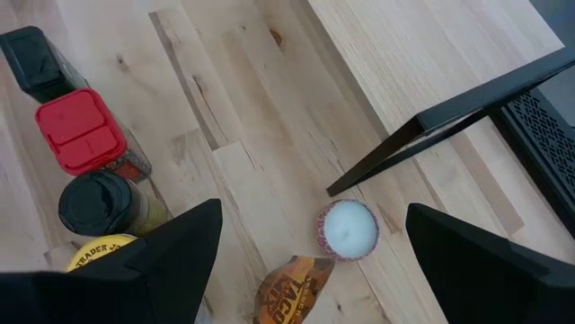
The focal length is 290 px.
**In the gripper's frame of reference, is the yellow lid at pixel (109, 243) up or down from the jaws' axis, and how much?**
The up/down move of the end effector in its own frame that lines it up with the yellow lid at pixel (109, 243) is 2.2 inches down.

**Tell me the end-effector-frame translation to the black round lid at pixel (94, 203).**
It's 5.4 inches left, 1.4 inches down and 2.8 inches forward.

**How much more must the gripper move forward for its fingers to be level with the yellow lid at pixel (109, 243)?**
Roughly 2.2 inches ahead of the tips.

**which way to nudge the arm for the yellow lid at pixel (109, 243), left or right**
It's left for the yellow lid at pixel (109, 243).

